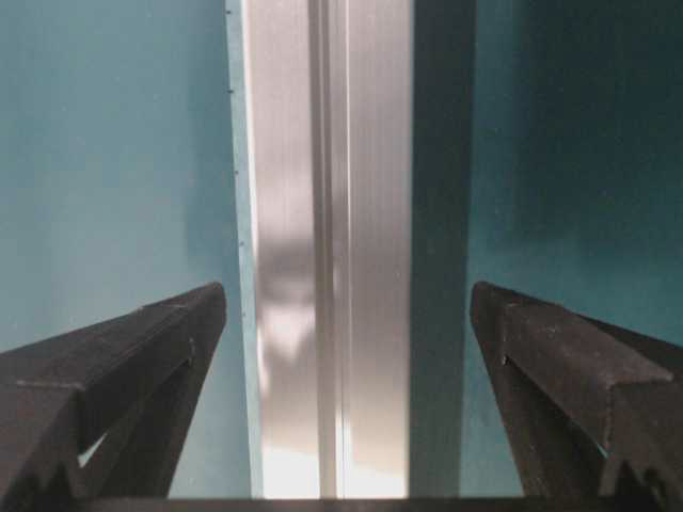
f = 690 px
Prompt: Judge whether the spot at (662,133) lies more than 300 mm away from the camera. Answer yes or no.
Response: no

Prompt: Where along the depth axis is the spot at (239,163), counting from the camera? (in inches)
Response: 6.8 in

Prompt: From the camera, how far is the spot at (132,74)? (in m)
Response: 0.171 m

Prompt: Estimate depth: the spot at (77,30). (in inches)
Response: 6.6 in

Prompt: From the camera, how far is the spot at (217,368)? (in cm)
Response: 19.4 cm

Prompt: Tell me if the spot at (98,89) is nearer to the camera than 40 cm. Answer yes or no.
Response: yes

